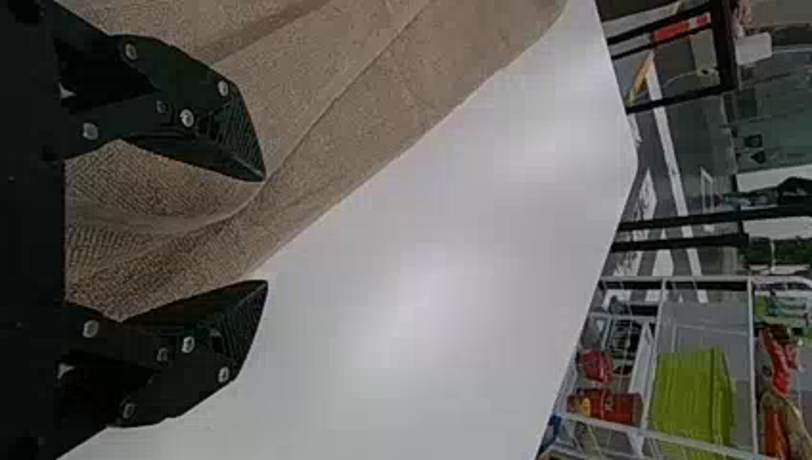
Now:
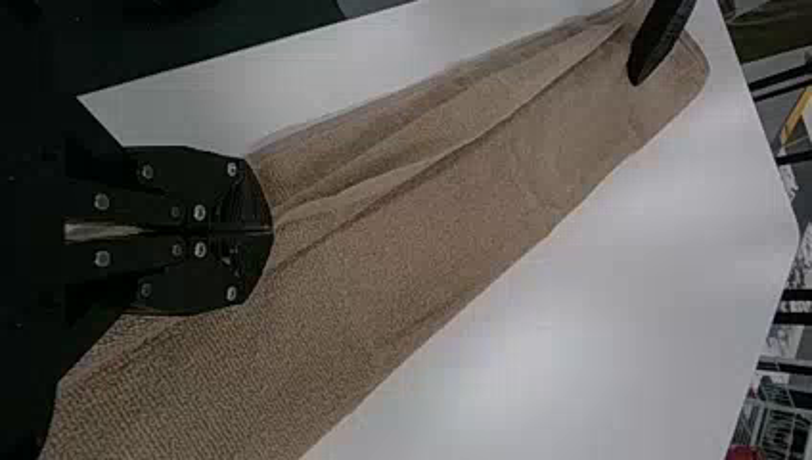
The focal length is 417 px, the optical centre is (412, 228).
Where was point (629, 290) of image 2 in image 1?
[498, 195]
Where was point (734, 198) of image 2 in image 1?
[588, 124]
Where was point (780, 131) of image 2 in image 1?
[630, 87]
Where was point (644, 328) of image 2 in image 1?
[511, 230]
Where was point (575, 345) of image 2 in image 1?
[450, 241]
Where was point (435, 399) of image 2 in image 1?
[312, 285]
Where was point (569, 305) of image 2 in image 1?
[444, 204]
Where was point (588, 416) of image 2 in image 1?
[463, 305]
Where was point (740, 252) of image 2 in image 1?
[591, 171]
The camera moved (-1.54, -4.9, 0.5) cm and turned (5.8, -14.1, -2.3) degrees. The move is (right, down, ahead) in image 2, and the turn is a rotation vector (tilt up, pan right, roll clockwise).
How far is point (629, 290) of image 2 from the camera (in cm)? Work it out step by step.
Match in image 1: (498, 195)
Lens distortion: small
Corrected for the turn = (498, 195) rotated by (-5.8, 14.1, 2.3) degrees = (613, 242)
Shift in y = 242 - 290 = -48 px
Pixels from centre = 242 - 228 = 14 px
Depth = (focal length × move down - pixels from centre × move ahead) / shift = (417 × (-4.9) - 14 × 0.5) / (-48) = (-2043.3 - 7) / (-48) = -2050.3 / (-48) = 42.7 cm
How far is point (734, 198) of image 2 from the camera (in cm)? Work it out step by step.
Match in image 1: (588, 124)
Lens distortion: small
Corrected for the turn = (588, 124) rotated by (-5.8, 14.1, 2.3) degrees = (724, 166)
Shift in y = 166 - 198 = -32 px
Pixels from centre = 166 - 228 = -62 px
Depth = (focal length × move down - pixels from centre × move ahead) / shift = (417 × (-4.9) - (-62) × 0.5) / (-32) = (-2043.3 - (-31)) / (-32) = -2012.3 / (-32) = 62.9 cm
